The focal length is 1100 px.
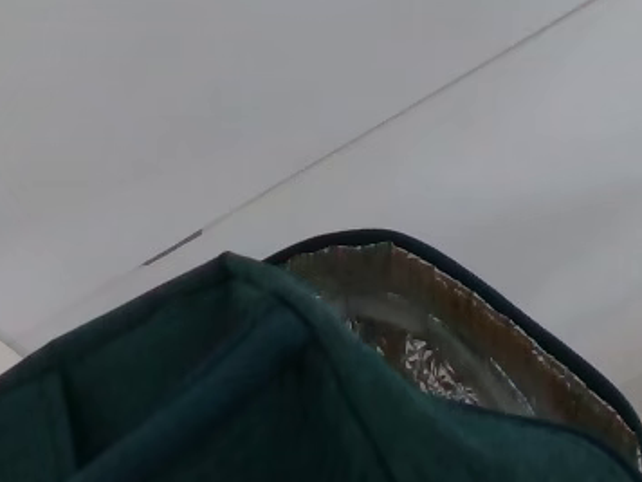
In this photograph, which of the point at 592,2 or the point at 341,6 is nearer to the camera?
the point at 341,6

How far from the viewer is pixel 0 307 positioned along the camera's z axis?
66.3 centimetres

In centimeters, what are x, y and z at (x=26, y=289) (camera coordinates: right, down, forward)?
(-17.9, 3.0, 65.9)

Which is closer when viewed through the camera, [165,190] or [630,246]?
[165,190]

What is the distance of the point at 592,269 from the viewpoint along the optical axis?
115.4 centimetres

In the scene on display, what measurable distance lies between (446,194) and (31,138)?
14.60 inches

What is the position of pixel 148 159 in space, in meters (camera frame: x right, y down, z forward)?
(-0.097, -0.046, 0.613)

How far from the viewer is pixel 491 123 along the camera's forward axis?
0.78 metres

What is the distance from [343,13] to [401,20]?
46mm

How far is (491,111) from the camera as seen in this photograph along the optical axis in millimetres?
763

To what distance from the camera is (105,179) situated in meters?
0.61

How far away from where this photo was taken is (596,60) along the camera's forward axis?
2.558 ft

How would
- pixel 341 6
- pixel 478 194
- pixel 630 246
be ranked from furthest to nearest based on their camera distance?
pixel 630 246 → pixel 478 194 → pixel 341 6

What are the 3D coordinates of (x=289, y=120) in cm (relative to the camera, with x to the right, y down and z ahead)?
(-1.9, -7.1, 64.8)

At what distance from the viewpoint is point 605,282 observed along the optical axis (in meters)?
1.21

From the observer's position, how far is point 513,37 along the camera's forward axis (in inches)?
27.61

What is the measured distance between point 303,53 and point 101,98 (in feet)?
0.39

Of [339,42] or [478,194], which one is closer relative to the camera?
[339,42]

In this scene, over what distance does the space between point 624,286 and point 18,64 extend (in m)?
0.90

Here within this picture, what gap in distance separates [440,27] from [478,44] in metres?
0.04

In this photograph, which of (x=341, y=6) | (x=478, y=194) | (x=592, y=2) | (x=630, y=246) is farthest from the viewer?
(x=630, y=246)

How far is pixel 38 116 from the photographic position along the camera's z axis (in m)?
0.54

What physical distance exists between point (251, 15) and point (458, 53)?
175mm
